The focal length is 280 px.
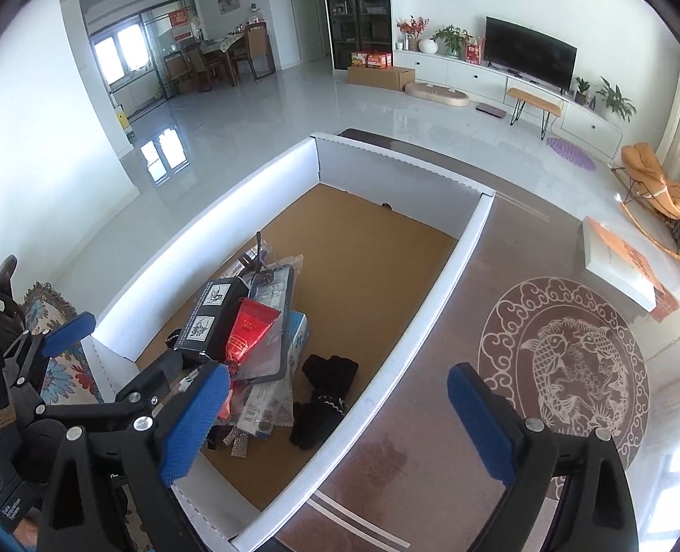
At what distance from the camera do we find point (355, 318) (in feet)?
1.11

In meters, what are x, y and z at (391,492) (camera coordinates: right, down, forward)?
(0.053, 0.217, 0.216)

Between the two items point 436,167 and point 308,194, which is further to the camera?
point 308,194

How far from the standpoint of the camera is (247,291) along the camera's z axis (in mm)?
322

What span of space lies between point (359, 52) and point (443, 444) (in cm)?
328.7

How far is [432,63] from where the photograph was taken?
2098mm

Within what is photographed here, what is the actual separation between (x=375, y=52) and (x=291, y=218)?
9.629 ft

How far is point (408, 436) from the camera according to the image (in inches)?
9.88

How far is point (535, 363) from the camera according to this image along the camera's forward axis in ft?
0.91

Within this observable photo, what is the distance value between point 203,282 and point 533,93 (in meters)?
2.85

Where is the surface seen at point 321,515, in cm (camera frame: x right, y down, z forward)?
(-1.8, 24.4, 20.8)

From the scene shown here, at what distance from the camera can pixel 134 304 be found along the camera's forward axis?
0.992 ft

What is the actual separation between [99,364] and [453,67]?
122.12 inches

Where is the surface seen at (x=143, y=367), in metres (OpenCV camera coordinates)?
(-0.292, 0.133, 0.325)

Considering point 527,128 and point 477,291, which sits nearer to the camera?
point 477,291

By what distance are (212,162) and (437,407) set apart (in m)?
2.13

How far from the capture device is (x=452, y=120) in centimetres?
187.5

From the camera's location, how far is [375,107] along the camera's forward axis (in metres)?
2.09

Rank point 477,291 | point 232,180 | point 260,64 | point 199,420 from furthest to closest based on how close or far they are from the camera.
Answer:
point 260,64, point 232,180, point 477,291, point 199,420

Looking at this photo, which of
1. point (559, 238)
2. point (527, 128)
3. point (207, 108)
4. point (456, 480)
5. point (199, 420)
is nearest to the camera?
point (199, 420)

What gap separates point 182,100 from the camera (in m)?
3.33

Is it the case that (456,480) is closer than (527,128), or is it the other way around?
(456,480)

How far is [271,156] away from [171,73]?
3655 mm
